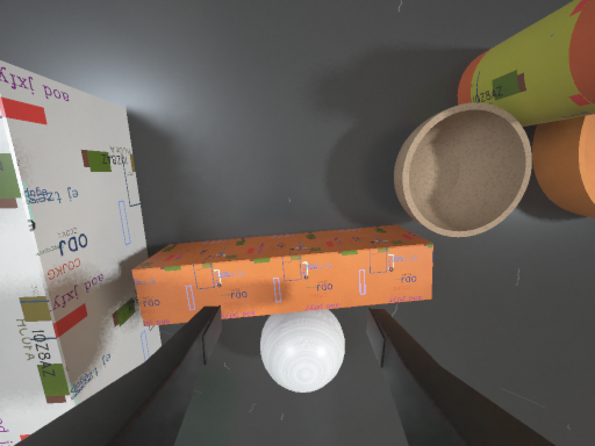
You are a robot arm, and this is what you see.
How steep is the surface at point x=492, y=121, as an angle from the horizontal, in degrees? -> around 85 degrees
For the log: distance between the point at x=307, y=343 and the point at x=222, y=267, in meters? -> around 0.077 meters
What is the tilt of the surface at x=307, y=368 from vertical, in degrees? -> around 83 degrees
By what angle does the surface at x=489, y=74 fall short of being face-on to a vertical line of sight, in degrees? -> around 90 degrees
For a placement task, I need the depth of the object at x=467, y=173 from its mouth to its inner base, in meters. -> around 0.041 meters
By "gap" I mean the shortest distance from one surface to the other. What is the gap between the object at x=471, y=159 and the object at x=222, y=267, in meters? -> around 0.007 meters
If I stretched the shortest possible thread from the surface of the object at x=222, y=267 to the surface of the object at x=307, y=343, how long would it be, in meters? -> around 0.009 meters
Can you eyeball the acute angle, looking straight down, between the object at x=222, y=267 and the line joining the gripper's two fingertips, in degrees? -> around 5 degrees
